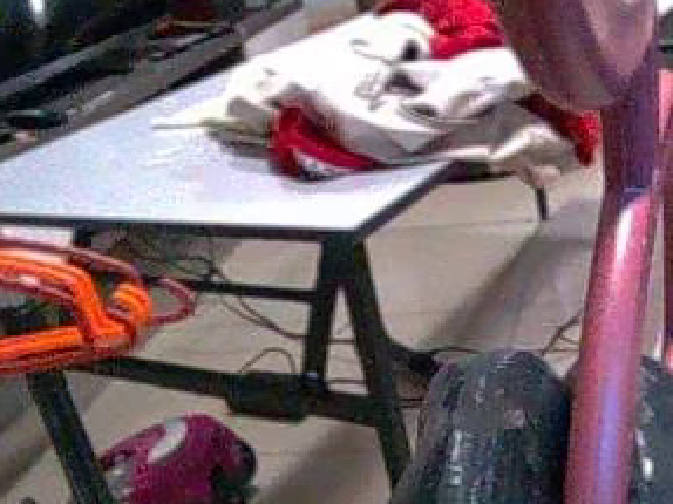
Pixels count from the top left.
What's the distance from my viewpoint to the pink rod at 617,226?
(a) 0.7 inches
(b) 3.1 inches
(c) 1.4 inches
(b)
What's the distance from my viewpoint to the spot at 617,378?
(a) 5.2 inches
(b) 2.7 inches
(b)
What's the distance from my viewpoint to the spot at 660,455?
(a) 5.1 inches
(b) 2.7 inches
(b)
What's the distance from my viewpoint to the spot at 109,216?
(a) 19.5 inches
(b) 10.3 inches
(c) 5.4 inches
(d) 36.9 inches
(d)
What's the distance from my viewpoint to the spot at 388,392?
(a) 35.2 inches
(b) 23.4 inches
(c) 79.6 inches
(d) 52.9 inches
(a)
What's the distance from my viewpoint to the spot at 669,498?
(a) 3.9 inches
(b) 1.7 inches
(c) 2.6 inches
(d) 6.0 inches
(c)
